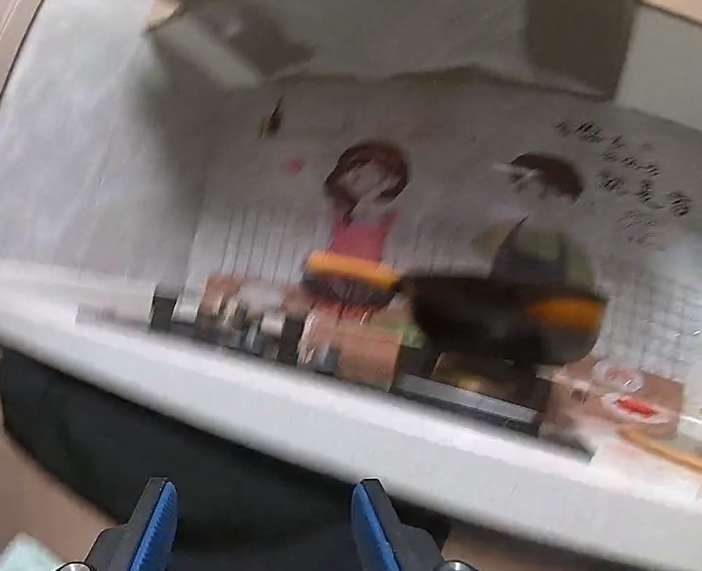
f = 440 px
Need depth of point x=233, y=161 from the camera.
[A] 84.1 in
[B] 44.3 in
[B] 44.3 in
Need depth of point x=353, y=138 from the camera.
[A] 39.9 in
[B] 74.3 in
[A] 39.9 in
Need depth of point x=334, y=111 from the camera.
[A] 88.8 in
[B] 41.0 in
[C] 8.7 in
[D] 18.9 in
[B] 41.0 in
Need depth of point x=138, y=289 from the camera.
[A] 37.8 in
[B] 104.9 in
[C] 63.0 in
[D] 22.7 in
[A] 37.8 in
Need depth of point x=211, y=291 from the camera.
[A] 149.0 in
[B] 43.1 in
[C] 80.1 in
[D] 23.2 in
[B] 43.1 in
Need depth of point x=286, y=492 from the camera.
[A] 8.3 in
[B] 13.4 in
[B] 13.4 in
